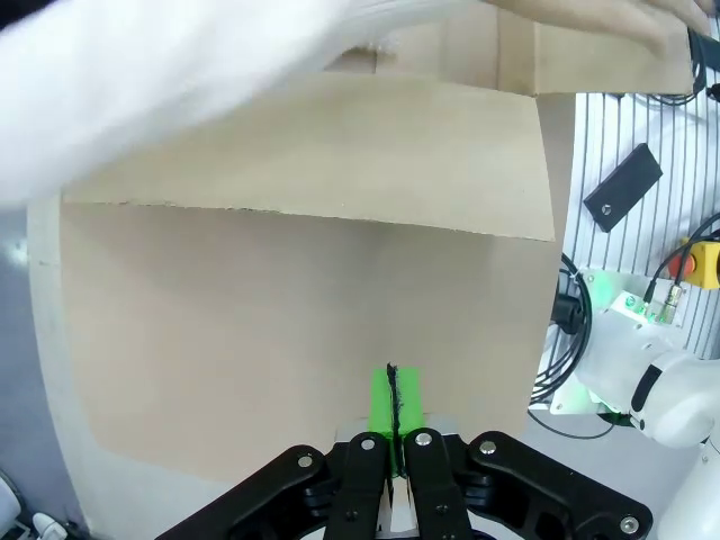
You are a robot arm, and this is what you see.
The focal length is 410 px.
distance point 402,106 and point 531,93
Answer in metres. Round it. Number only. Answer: 0.11
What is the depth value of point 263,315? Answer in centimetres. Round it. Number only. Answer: 43
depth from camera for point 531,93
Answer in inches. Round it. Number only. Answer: 11
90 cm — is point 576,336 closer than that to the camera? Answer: Yes
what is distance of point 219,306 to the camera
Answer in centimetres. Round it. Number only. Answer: 43
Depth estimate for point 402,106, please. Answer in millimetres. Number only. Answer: 270
